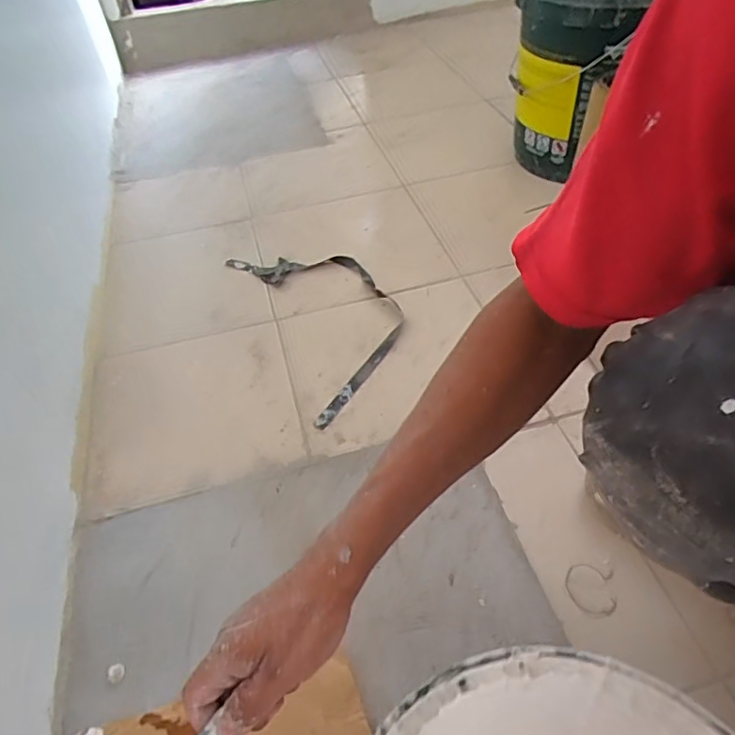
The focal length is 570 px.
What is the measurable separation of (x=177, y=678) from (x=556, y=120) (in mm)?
1003

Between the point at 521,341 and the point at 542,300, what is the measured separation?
0.035 m

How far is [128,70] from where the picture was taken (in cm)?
179.4

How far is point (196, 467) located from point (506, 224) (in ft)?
2.222

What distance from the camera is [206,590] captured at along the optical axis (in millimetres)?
598

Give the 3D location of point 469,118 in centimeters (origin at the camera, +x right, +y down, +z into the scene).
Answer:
(23.2, -56.5, 128.6)

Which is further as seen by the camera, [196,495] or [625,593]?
[196,495]

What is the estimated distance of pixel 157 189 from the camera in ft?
3.909

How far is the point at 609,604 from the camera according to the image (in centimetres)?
54.4

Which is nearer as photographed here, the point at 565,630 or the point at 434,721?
the point at 434,721

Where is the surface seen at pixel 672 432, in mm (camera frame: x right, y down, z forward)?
(109, 23, 203)

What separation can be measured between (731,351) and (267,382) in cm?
63.9

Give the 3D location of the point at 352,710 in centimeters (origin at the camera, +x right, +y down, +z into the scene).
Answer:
(-1.3, 30.0, 49.5)

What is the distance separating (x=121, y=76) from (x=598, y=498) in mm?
1747

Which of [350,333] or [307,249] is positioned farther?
[307,249]

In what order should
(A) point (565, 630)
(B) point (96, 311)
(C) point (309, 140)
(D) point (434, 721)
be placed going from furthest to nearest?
(C) point (309, 140), (B) point (96, 311), (A) point (565, 630), (D) point (434, 721)

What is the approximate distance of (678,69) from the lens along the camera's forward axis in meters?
0.242

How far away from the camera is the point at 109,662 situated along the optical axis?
0.542 meters

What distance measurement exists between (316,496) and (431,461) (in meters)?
0.296

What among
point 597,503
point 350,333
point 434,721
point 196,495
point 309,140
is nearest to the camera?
point 434,721

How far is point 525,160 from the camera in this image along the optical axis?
3.642 feet

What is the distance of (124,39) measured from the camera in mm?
1767

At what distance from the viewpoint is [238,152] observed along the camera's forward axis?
4.427 feet
